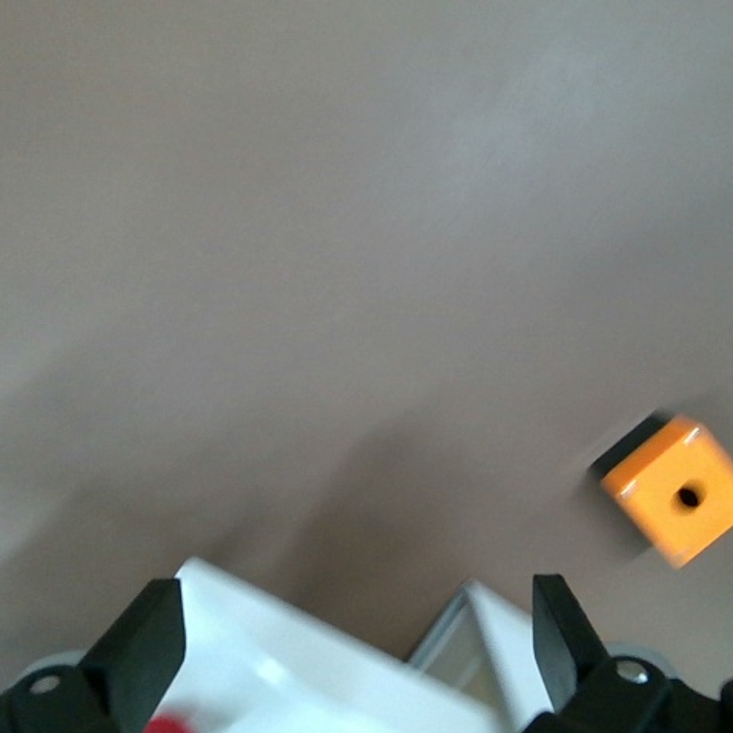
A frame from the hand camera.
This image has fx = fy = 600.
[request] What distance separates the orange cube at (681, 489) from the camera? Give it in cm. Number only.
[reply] 43.3
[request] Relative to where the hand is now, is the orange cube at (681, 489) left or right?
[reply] right
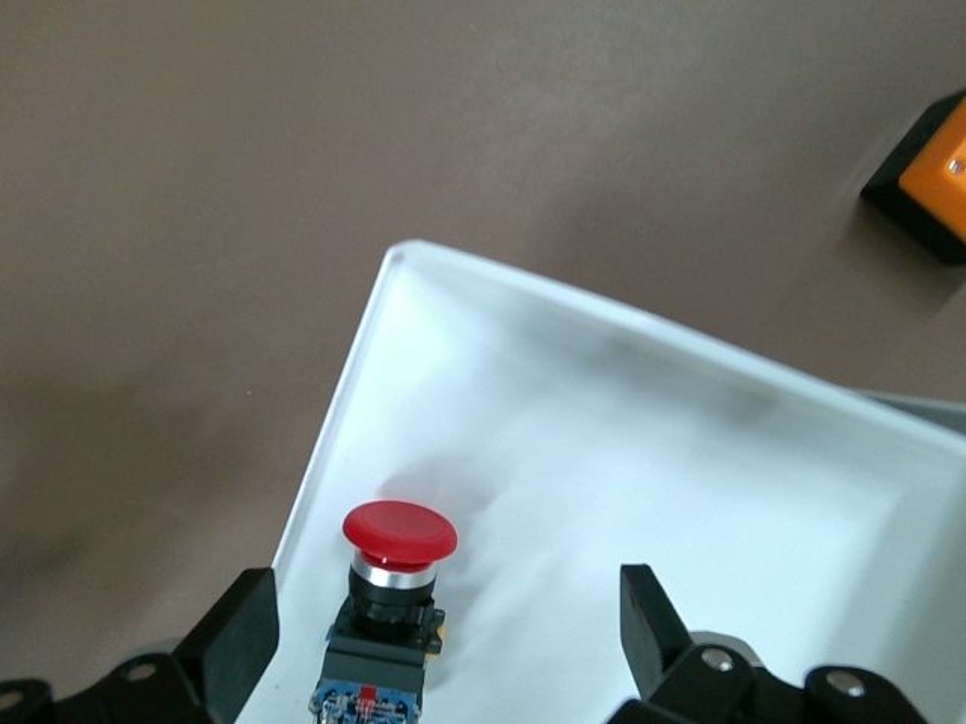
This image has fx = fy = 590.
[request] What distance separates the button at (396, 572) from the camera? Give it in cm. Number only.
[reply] 18.5
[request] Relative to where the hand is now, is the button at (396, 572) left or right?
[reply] left
